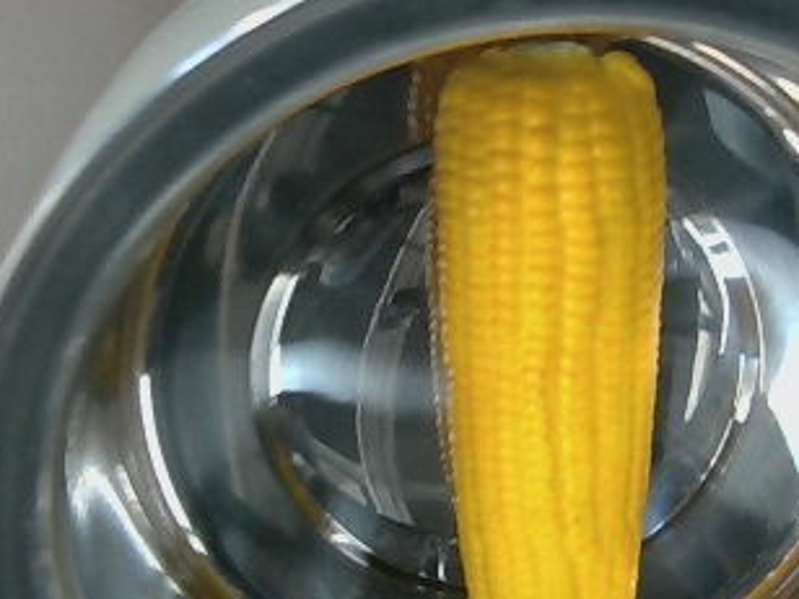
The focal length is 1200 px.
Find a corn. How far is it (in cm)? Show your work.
Position in the image: (548, 182)
Edges: (444, 401), (652, 401)
Span in pixels = 652 − 444 = 208 px
True span ≈ 4.5 cm
Depth = focal length × true span ÷ span in pixels = 1200 × 4.5 ÷ 208 = 26.0 cm
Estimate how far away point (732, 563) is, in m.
0.313
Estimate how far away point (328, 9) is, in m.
0.193
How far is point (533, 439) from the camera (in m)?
0.251
